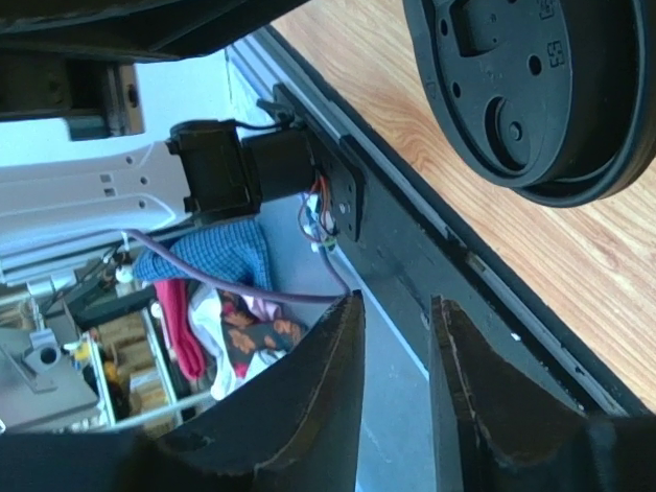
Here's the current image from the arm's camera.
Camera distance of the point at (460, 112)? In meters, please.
The point at (460, 112) sits 0.187 metres from the camera.
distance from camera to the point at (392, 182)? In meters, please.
Relative to the camera, the point at (392, 182) sits at a depth of 0.520 metres.
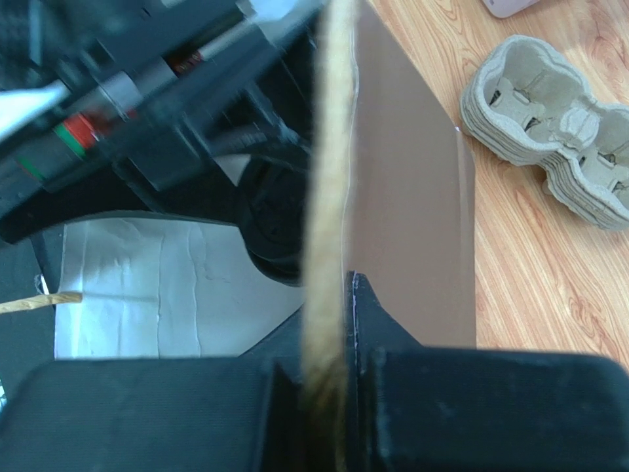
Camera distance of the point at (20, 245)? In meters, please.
The point at (20, 245) sits 0.386 metres from the camera.
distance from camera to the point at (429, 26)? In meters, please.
Relative to the camera, the point at (429, 26) sits at a depth of 0.467 metres.
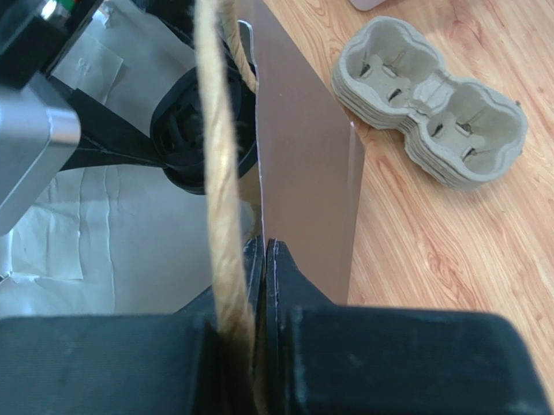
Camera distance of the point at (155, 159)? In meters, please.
The point at (155, 159) sits 0.219 metres from the camera.
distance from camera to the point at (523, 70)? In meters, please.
Relative to the camera, the point at (523, 70) sits at a depth of 0.504 metres.
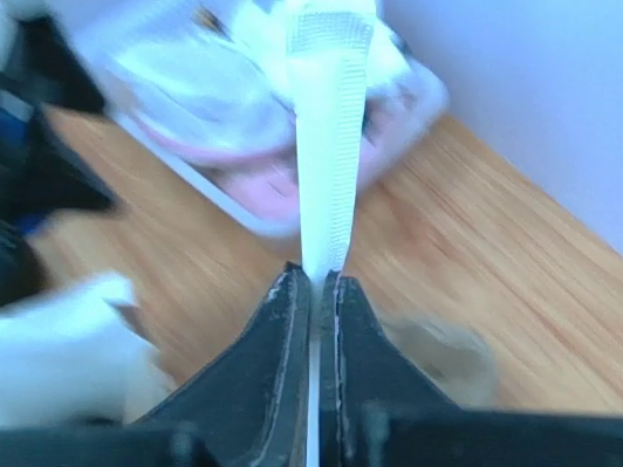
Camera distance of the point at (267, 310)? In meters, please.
The point at (267, 310) sits 0.120 metres from the camera.
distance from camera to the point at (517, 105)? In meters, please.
Relative to the camera, the point at (517, 105) sits at a depth of 0.777 metres.
